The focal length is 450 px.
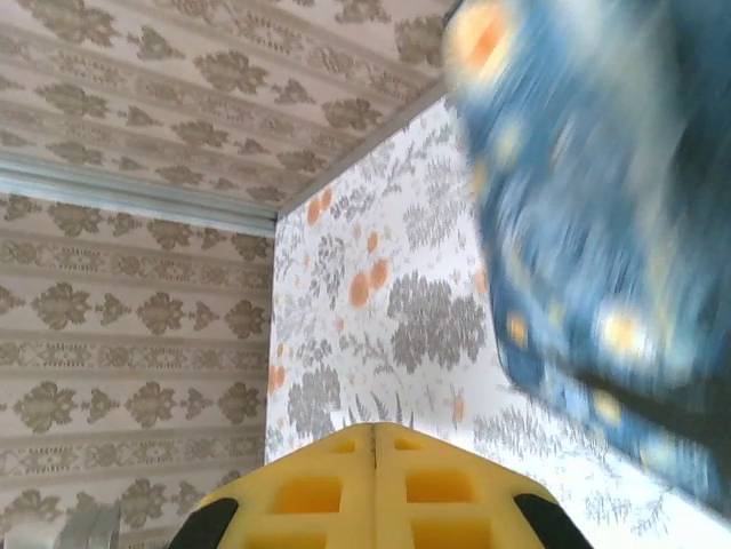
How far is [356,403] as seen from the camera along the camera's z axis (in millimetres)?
466

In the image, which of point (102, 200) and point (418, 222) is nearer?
point (418, 222)

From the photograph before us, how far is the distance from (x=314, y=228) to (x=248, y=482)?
21.80 inches

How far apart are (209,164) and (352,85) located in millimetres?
283

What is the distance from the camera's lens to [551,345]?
0.184m

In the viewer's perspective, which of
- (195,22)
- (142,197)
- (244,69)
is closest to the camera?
(195,22)

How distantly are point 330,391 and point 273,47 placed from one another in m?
0.362

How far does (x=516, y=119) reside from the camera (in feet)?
0.500

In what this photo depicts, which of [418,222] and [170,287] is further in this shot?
[170,287]

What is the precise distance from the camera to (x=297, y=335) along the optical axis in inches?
24.32

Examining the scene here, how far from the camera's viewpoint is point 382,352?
437 mm

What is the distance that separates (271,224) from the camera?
0.809 m

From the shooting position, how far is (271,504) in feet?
0.209

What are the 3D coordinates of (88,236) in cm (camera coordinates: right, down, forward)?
(-42.9, -5.8, 67.6)

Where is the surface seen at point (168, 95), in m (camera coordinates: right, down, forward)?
(-0.215, -0.191, 0.474)

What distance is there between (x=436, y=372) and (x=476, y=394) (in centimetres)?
4.7

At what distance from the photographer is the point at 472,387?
330 millimetres
